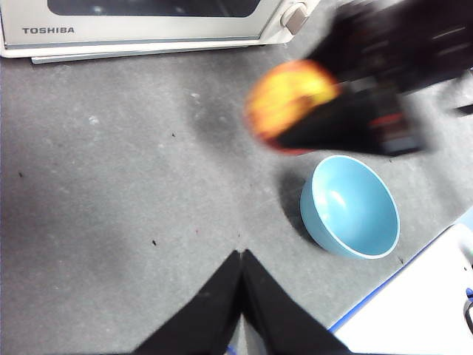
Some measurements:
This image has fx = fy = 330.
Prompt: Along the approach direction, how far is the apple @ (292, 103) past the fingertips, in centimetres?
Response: Estimated 13.1 cm.

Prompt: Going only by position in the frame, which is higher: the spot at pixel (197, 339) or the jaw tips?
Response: The jaw tips are higher in the frame.

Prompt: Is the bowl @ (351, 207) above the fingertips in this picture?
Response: Yes.

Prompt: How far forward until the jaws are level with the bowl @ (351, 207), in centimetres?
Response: I'd say 28.2 cm.

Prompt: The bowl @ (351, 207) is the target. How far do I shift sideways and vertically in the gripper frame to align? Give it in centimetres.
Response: It's 13.7 cm to the right and 11.3 cm down.

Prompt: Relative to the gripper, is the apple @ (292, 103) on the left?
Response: No.

